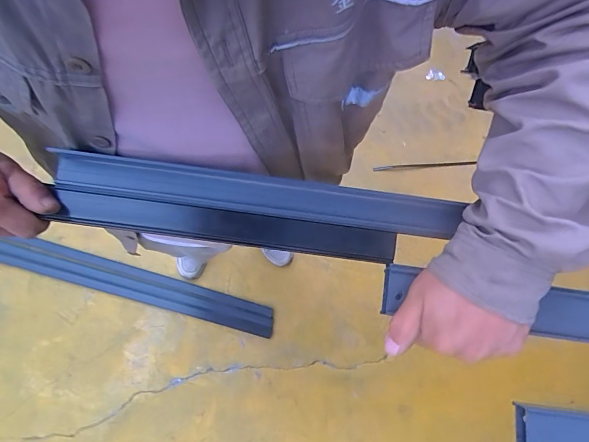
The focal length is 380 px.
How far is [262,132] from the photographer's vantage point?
0.343m

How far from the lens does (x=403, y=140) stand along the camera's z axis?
1599 mm

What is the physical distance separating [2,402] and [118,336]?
0.398 metres

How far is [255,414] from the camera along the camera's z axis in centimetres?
130.2

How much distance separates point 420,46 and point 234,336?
49.07 inches

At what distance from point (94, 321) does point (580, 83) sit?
1508 mm

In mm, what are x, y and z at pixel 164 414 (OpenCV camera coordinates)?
(-443, 662, 1281)

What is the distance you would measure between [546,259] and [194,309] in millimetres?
1282

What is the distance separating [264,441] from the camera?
1.280 meters

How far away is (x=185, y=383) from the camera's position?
51.59 inches

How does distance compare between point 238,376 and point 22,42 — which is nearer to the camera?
point 22,42

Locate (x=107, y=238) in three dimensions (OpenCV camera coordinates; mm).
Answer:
(-720, 68, 1441)

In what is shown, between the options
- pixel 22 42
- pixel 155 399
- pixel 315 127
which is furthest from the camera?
pixel 155 399

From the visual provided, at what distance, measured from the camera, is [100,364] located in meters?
1.292

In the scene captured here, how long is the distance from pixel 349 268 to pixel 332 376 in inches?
15.63

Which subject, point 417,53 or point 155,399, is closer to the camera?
point 417,53

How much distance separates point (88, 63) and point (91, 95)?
33 millimetres

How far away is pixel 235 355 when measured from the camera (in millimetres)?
1343

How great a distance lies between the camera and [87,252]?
4.615 feet

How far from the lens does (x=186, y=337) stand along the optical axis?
1.372 meters

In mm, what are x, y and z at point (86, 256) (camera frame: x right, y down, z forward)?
(-782, 132, 1407)

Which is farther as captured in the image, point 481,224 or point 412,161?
point 412,161

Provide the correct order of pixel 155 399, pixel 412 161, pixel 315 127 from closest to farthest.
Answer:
pixel 315 127 < pixel 155 399 < pixel 412 161
